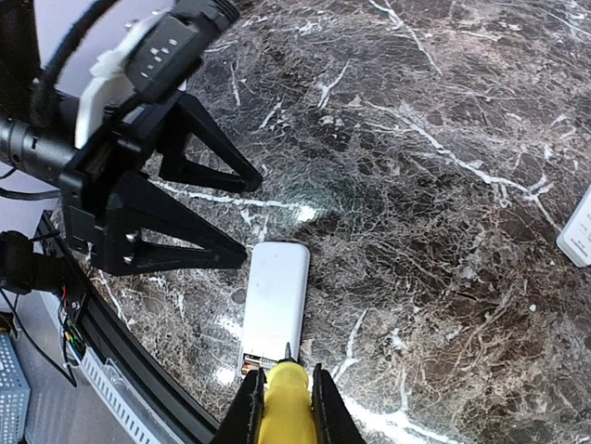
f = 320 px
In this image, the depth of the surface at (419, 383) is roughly 22.2 cm.
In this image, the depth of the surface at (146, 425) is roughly 30.6 cm.
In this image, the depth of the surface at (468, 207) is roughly 24.3 cm.
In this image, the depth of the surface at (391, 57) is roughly 31.0 cm.
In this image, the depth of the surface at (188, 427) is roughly 28.7 cm.
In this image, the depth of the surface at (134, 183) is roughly 13.1 cm.
